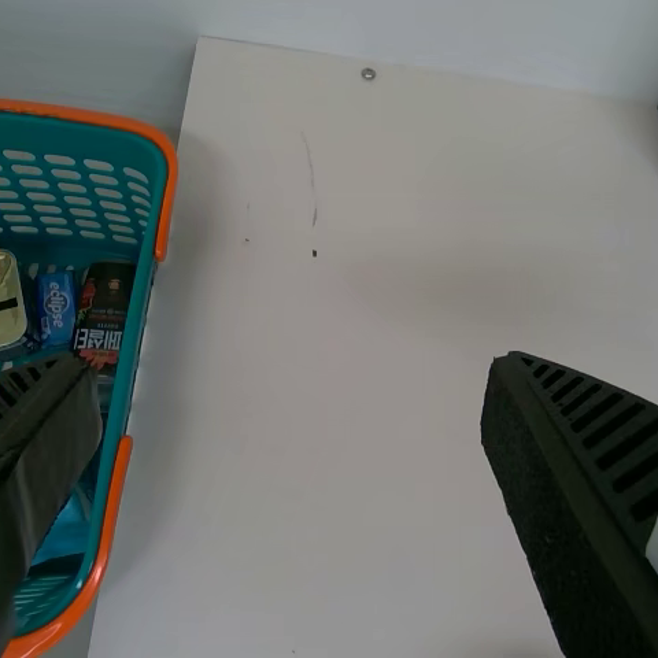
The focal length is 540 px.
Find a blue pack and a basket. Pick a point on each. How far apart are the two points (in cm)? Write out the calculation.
Blue pack: at (55, 288), depth ≈ 53.1 cm
Basket: at (67, 188), depth ≈ 48.9 cm
Gap across the image ≈ 9.5 cm
Depth gap = 53.1 − 48.9 = 4.2 cm
Straight-line distance = √(gap across the image² + depth gap²) = √(9.5² + 4.2²) = 10.4 cm
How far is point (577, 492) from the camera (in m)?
0.08
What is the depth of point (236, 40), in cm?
51.8
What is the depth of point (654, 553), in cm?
6.5
